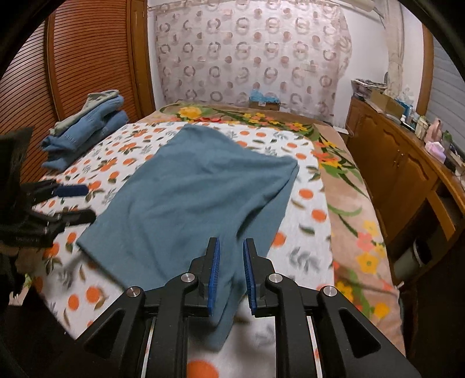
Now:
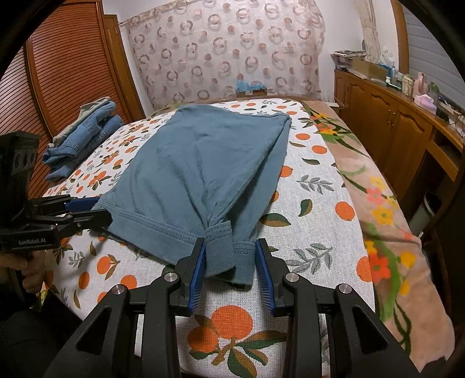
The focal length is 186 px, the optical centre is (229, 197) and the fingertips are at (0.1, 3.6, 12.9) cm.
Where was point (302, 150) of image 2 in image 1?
[301, 213]
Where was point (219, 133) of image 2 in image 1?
[221, 168]
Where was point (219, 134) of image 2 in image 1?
[221, 169]
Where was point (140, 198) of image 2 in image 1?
[130, 238]
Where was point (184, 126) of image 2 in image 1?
[187, 150]
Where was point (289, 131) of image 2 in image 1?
[294, 183]
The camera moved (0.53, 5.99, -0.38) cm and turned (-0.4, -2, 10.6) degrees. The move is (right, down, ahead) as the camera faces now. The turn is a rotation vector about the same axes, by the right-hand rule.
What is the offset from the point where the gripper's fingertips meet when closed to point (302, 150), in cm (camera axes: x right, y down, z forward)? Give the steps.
In image 1: (301, 213)
Lens distortion: too large to triangulate
Depth: about 21.8 cm
Right of the camera: about 9.3 cm
Down from the camera: about -6.0 cm
From the fingertips = (right, down, depth) - fingertips = (9.3, -6.0, 21.8) - (0.1, 3.6, 12.9) = (9.2, -9.6, 8.9) cm
Between the fingers? no
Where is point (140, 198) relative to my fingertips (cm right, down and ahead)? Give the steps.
In image 1: (130, 238)
Lens distortion: too large to triangulate
Depth: about 18.9 cm
Right of the camera: about -9.9 cm
Down from the camera: about 0.1 cm
From the fingertips = (right, down, depth) - fingertips = (-9.9, 0.1, 18.9) - (0.1, 3.6, 12.9) = (-10.0, -3.5, 6.0) cm
Between the fingers? no
